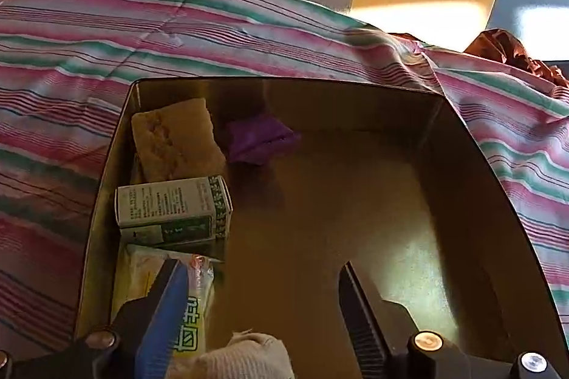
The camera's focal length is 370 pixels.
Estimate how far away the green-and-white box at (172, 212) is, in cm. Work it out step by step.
Real size ~ 7.3 cm
Opposite edges: (115, 219), (232, 206)
Apparent size = sqrt((232 - 115)**2 + (219 - 206)**2) = 118 px
Distance = focal length * real size / apparent size = 370 * 7.3 / 118 = 22.9 cm
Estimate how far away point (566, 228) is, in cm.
29.9
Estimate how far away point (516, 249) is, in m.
0.219
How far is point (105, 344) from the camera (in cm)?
7.2
